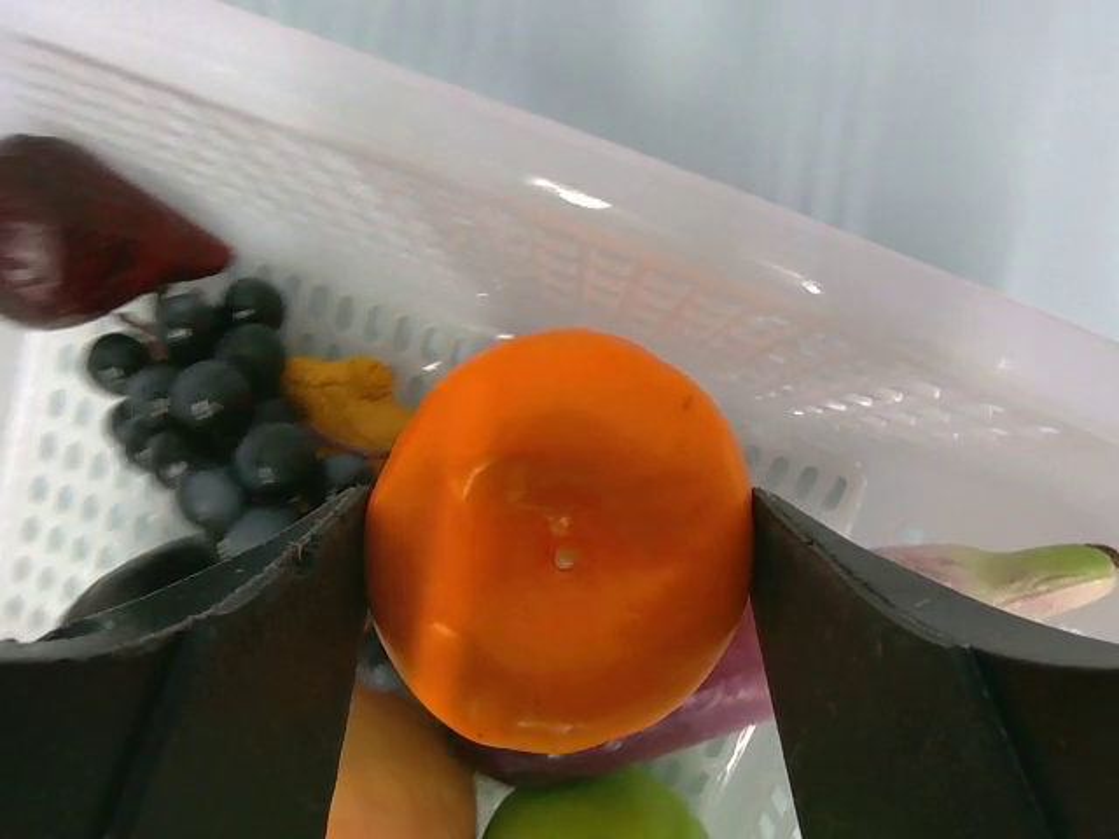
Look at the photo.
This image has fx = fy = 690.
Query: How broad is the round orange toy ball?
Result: 7 centimeters
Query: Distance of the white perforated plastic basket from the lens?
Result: 12 centimeters
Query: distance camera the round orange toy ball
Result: 12 centimeters
